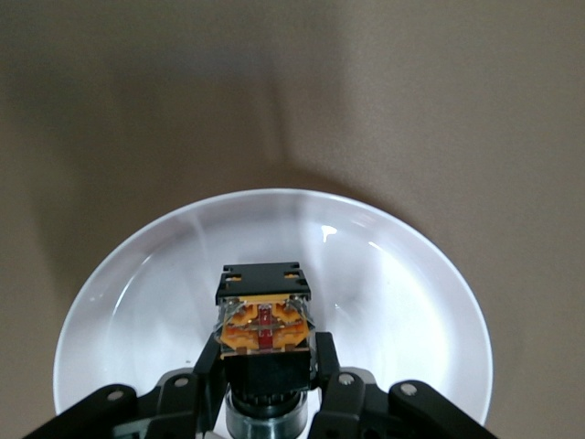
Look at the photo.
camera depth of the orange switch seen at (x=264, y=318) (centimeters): 12.6
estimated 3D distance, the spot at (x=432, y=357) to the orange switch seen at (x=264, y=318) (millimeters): 88
